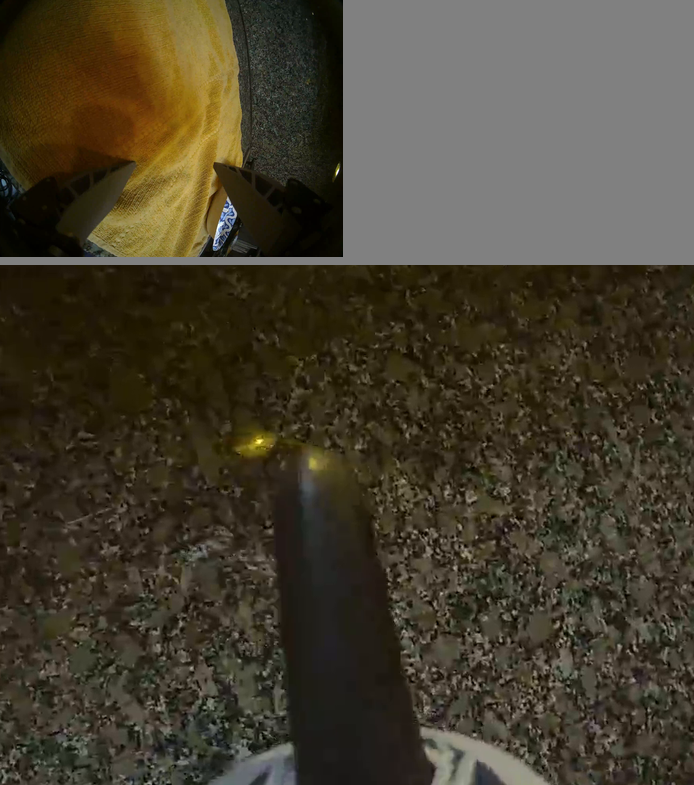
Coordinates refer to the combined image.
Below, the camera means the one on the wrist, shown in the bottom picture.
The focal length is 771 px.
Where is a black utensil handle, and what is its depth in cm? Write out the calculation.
Location: (341, 625)
Edges: (294, 763), (420, 735)
Size in pixels = sqrt((420 - 294)^2 + (763 - 735)^2) = 129 px
Actual size: about 1.7 cm
Depth = focal length * actual size / size in pixels = 771 * 1.7 / 129 = 10.2 cm
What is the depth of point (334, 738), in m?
0.102
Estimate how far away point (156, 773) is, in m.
0.474
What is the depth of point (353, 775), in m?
0.099
